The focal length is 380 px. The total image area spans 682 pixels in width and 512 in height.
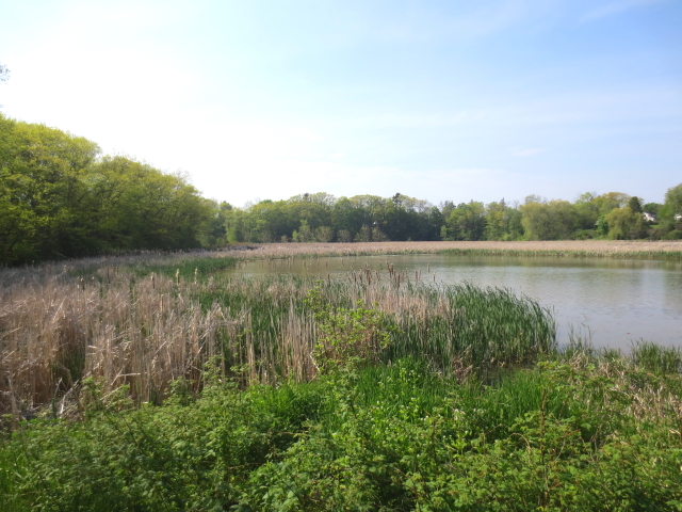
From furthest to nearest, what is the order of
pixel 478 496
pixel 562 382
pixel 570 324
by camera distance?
pixel 570 324 > pixel 562 382 > pixel 478 496

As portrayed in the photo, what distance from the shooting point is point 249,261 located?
26.7 meters

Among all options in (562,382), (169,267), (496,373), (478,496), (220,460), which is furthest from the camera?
(169,267)

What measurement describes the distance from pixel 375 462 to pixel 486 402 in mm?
1656

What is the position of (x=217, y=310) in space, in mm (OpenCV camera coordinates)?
(-1976, 881, 6141)

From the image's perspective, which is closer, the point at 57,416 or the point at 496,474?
the point at 496,474

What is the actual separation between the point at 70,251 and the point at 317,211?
53.6m

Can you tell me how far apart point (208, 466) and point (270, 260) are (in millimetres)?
24834

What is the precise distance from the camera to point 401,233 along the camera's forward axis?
74.9m

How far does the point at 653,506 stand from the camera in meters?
1.76

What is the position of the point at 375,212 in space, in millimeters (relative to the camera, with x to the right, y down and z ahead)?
(6836, -8518, 75500)

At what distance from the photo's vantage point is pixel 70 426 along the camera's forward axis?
2.82 meters

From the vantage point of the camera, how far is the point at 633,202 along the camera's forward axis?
5322 cm

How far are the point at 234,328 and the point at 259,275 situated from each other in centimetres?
990

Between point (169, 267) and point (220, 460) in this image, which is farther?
point (169, 267)

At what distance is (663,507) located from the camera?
185 cm

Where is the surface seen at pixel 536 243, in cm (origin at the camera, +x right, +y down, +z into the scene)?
(2117, -133, 4141)

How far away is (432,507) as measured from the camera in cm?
202

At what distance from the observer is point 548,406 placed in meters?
3.57

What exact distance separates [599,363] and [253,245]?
43442 mm

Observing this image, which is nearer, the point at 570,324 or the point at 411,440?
the point at 411,440

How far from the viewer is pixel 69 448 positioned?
6.93 ft

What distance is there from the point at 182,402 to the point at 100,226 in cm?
2382
